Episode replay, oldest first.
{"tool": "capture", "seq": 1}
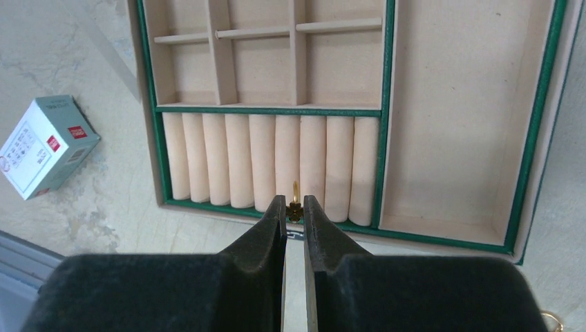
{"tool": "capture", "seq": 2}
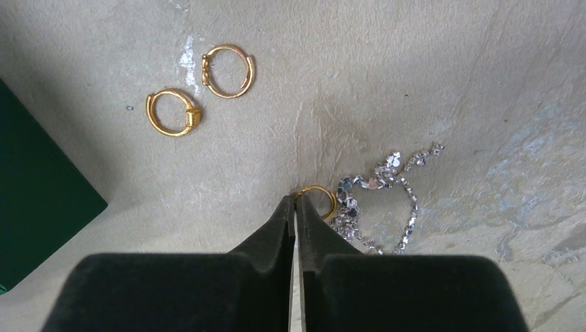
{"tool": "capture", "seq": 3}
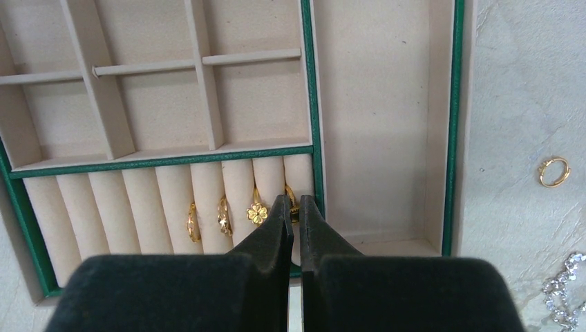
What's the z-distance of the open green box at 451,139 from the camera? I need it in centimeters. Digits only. 14.1
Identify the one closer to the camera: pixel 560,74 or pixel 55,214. pixel 55,214
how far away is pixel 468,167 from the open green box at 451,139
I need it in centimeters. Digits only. 7.9
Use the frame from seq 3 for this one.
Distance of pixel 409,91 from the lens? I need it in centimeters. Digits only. 15.1
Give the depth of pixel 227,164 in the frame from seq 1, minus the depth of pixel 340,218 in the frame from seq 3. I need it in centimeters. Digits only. 2.7
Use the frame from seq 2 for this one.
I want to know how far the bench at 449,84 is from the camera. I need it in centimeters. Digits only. 12.5
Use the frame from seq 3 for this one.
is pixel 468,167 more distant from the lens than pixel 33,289 Yep.
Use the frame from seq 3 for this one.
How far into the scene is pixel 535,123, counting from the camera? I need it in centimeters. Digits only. 19.8
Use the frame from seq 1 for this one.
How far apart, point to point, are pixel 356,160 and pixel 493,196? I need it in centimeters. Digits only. 7.6
